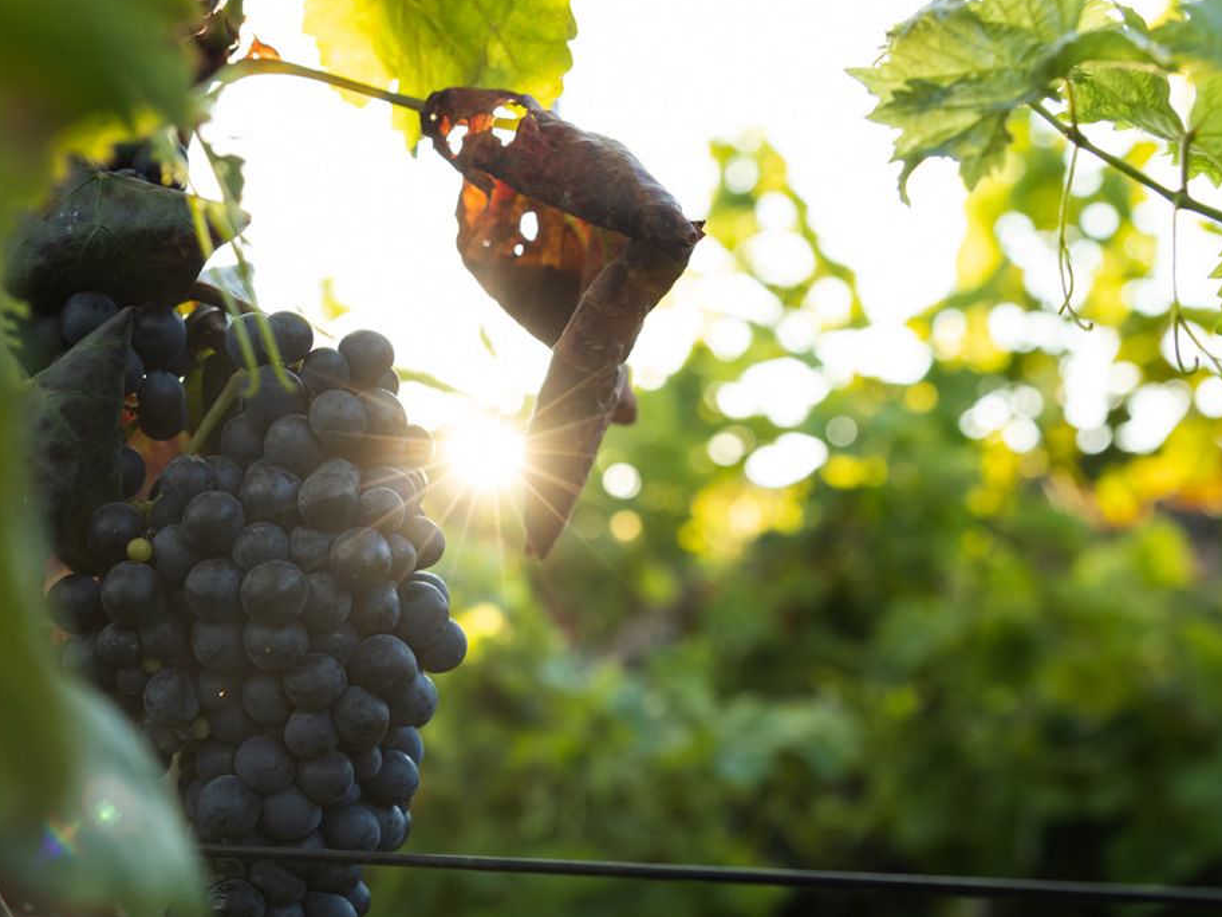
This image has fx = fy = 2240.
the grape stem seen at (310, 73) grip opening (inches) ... 0.1
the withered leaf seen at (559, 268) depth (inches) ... 24.0
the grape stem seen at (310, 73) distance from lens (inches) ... 22.9
